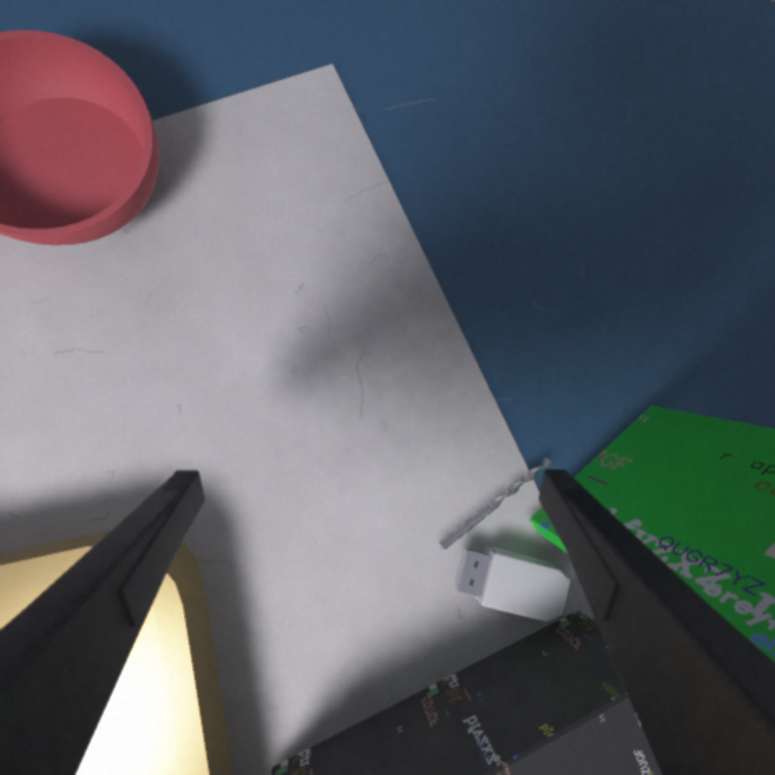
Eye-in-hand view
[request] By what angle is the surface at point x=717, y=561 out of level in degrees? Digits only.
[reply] 75
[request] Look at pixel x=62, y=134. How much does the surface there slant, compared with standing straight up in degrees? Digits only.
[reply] 90
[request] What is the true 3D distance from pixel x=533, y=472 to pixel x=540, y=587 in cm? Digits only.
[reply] 4
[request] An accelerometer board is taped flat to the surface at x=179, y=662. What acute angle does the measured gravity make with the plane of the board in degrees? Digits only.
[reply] 90
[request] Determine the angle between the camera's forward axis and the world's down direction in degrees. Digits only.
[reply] 10
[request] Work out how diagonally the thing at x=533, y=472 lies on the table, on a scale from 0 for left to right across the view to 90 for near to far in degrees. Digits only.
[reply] 35
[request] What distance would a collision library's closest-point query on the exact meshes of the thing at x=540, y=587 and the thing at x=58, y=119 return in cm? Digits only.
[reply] 15
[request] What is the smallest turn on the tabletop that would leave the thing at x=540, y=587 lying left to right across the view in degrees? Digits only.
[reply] 17
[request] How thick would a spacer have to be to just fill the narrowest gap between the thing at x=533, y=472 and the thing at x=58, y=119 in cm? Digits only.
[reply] 15
